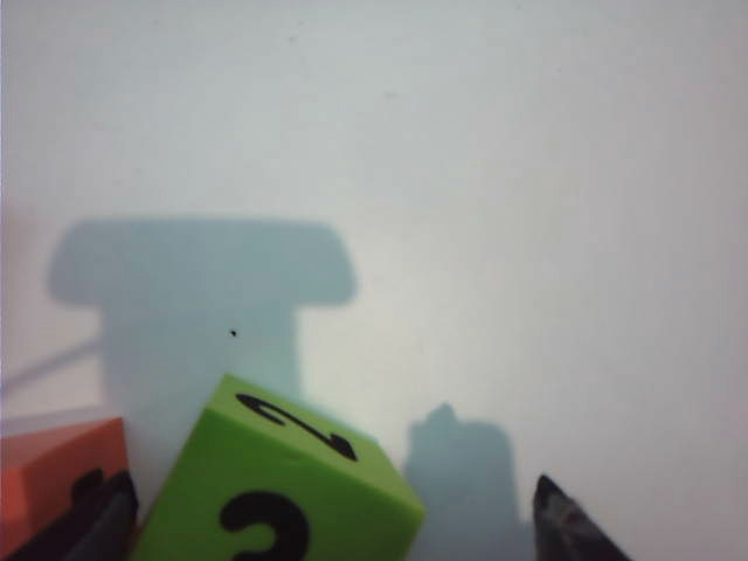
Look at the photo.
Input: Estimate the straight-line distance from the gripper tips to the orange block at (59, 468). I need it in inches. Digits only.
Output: 2.4
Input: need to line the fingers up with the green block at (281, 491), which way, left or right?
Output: left
